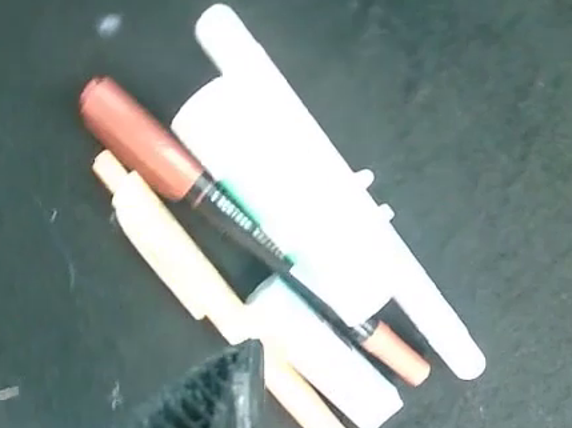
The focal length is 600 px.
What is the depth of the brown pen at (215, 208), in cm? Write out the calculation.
True size ~ 14.0 cm
Edges: (83, 90), (412, 384)
Apparent size = sqrt((412 - 83)**2 + (384 - 90)**2) = 441 px
Depth = focal length * true size / apparent size = 600 * 14.0 / 441 = 19.0 cm
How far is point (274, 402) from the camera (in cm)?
21.1
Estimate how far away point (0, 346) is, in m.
0.204
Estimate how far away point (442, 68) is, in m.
0.185
